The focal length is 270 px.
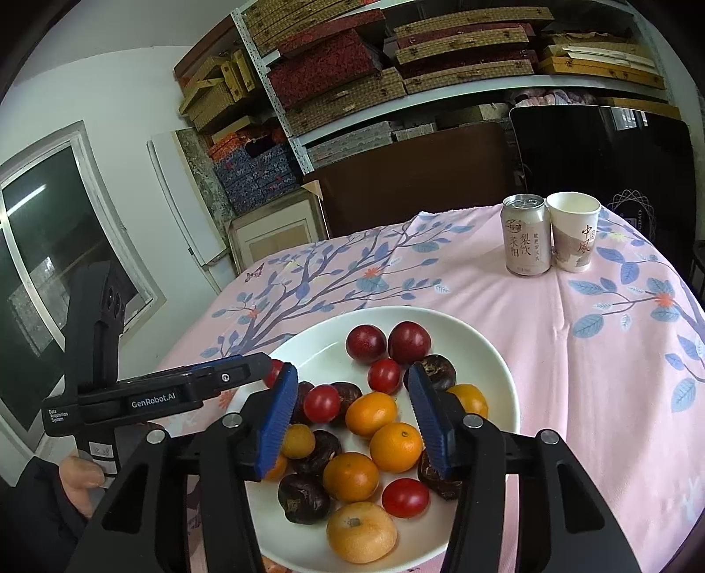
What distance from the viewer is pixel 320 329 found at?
30.2 centimetres

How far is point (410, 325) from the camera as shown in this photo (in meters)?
0.235

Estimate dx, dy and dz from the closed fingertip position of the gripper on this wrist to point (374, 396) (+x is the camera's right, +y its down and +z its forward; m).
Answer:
(0.014, 0.036, 0.068)

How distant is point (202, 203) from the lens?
1.325m

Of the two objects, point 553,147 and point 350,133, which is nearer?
point 553,147

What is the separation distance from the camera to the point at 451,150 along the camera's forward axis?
0.881 meters

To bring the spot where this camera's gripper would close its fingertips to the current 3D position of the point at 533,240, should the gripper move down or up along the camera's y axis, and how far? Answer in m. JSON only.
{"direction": "up", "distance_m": 0.105}

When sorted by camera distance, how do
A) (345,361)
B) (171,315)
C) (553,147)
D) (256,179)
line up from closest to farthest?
(345,361)
(553,147)
(171,315)
(256,179)

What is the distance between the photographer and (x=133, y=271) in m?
1.048

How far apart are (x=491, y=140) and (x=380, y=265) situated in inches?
31.68

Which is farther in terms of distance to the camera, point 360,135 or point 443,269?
point 360,135

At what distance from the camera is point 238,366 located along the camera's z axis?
0.164 meters

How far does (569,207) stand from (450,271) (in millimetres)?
191

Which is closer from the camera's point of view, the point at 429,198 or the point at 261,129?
the point at 429,198

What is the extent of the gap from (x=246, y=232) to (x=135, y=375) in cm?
96.3

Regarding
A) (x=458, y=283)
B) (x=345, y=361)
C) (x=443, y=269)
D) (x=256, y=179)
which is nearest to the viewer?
(x=345, y=361)

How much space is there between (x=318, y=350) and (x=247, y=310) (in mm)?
265

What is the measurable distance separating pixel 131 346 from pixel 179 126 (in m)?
1.269

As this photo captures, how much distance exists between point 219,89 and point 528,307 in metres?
1.653

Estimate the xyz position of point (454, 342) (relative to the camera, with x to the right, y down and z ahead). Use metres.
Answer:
(0.088, 0.037, 0.227)

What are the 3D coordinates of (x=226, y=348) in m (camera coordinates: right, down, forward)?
(-0.213, 0.080, 0.411)

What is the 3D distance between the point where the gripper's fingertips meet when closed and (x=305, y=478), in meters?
0.099

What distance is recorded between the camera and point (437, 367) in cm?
20.9

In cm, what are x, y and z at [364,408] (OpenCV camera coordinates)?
(0.7, 8.0, 19.0)

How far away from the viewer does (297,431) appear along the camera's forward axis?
0.177m

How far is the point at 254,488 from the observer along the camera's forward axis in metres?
0.180

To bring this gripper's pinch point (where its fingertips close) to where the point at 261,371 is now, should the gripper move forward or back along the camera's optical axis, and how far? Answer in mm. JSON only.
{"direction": "forward", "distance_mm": 49}
